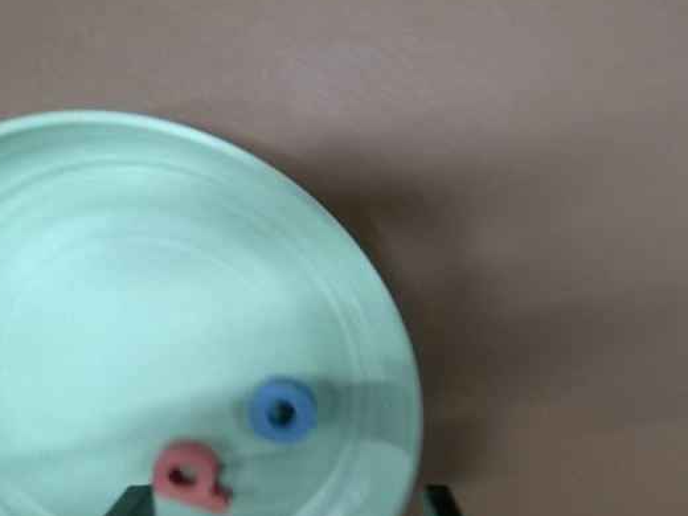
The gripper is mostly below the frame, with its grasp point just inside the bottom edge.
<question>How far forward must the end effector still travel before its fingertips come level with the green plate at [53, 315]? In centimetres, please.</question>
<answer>2.4 cm</answer>
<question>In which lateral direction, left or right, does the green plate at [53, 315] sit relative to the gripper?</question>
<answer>left</answer>
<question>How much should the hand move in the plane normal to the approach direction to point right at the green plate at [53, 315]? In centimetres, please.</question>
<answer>left by 8.6 cm, then up by 5.7 cm</answer>
